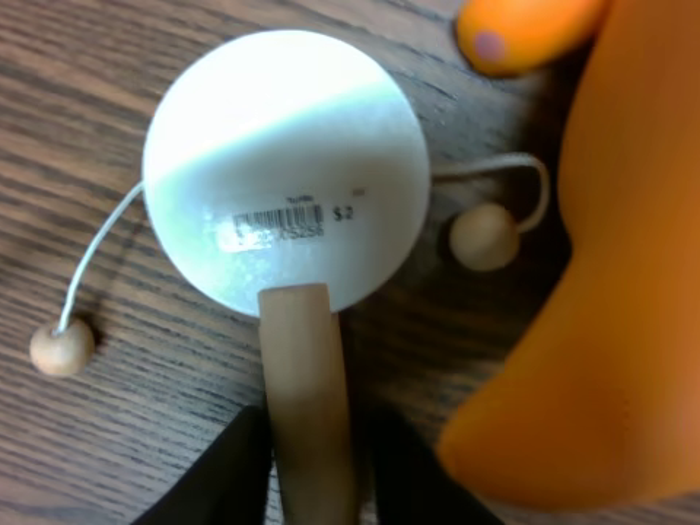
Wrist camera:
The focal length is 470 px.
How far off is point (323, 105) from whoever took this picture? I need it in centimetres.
7.8 centimetres.
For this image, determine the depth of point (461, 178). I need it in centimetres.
9.1 centimetres.
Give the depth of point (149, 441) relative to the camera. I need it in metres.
0.101 metres.
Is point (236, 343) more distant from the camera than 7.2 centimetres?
Yes.
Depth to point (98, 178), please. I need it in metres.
0.091 metres.
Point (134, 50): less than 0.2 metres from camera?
Yes.
